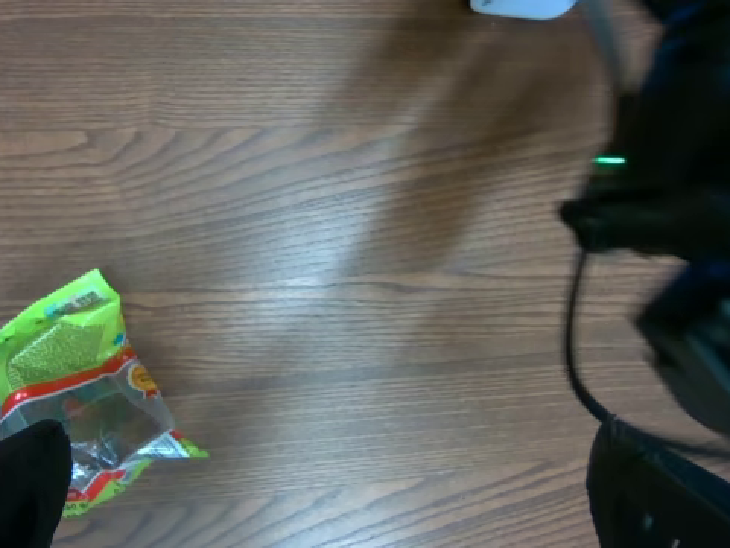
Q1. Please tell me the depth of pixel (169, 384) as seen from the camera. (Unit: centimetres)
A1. 35.6

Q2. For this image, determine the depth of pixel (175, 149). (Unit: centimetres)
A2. 36.5

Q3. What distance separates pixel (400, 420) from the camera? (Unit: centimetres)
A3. 39.6

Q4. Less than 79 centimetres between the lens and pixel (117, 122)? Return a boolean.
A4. true

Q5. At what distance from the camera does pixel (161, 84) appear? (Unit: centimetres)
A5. 36.5

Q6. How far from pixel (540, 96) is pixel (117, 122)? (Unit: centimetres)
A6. 34.8

